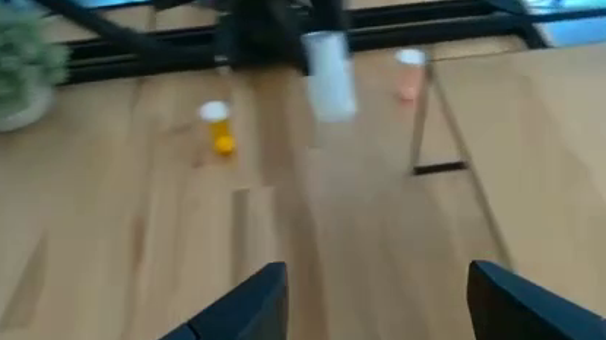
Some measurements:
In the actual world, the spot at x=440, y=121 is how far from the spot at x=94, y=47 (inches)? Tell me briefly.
~18.8 inches
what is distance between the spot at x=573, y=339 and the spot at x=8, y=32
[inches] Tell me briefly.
roughly 24.1 inches
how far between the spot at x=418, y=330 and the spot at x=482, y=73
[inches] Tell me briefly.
Approximately 8.9 inches.
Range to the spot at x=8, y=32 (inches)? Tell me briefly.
About 21.1 inches from the camera.
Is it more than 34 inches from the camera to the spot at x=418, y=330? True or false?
False.
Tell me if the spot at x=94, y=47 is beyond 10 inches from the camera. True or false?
True.
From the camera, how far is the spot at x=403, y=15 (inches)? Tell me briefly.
About 26.9 inches.
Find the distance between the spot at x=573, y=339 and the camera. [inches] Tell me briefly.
The depth is 2.5 inches.
